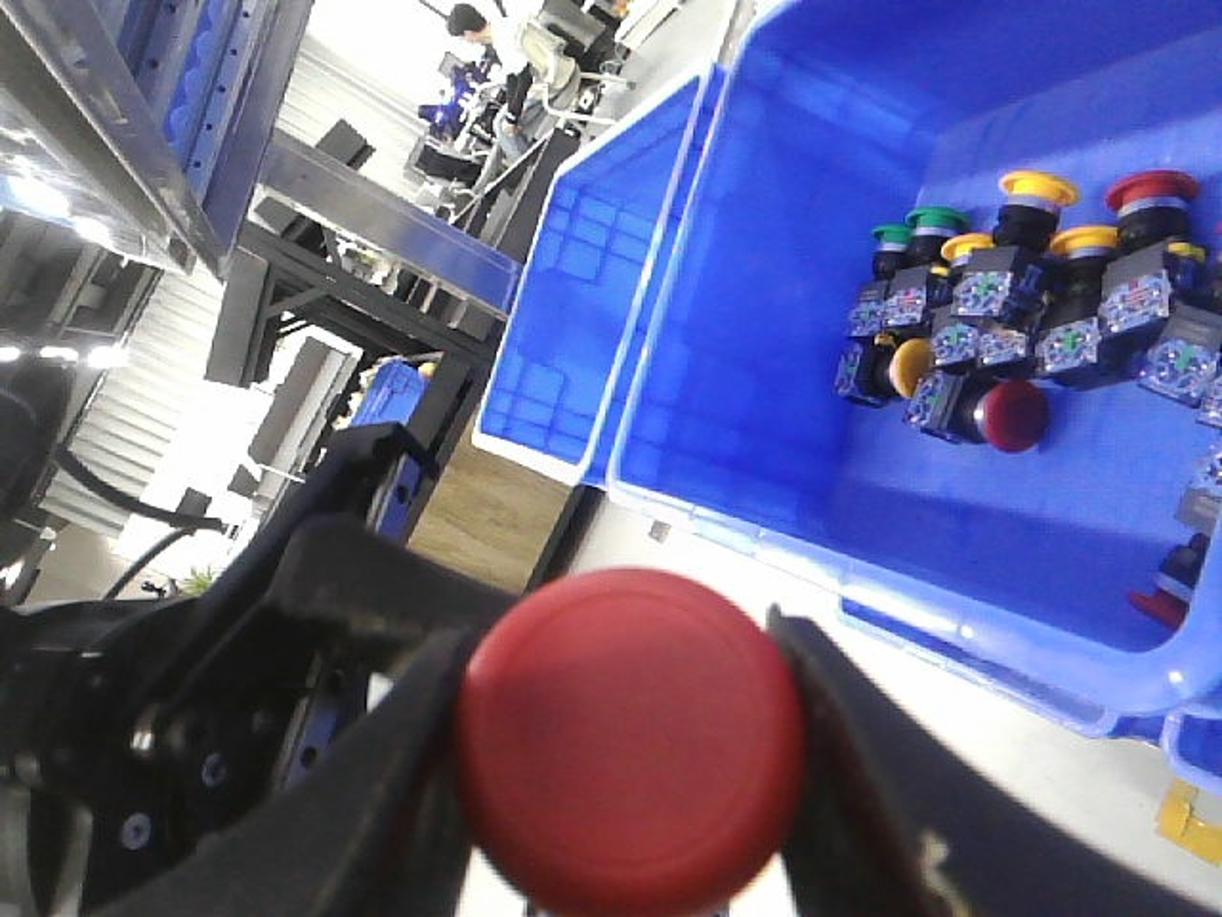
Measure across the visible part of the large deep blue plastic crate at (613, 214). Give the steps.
Real span: about 31.6 cm
Edges: (536, 467), (640, 115)
Apparent span = sqrt((640 - 536)^2 + (467 - 115)^2) = 367 px
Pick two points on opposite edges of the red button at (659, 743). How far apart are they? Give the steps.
Real span: about 3.4 cm
Edges: (457, 743), (802, 743)
Apparent span = 802 - 457 = 345 px
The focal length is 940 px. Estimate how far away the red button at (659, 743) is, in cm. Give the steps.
Depth = focal length * real span / apparent span = 940 * 3.4 / 345 = 9.3 cm
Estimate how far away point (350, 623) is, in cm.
16.9
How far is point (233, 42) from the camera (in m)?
0.872
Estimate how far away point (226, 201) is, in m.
0.916
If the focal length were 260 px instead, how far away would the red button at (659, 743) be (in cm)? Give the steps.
Depth = focal length * real span / apparent span = 260 * 3.4 / 345 = 2.6 cm
